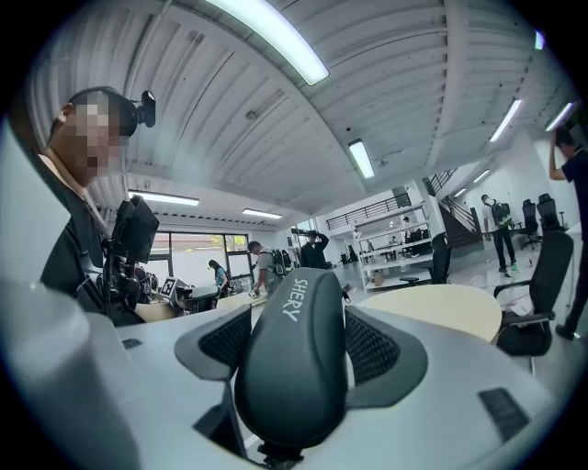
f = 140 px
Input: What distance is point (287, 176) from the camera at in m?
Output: About 2.65 m
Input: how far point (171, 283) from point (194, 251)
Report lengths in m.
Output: About 4.12 m
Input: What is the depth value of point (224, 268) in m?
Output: About 4.17 m
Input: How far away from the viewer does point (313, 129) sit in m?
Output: About 1.64 m
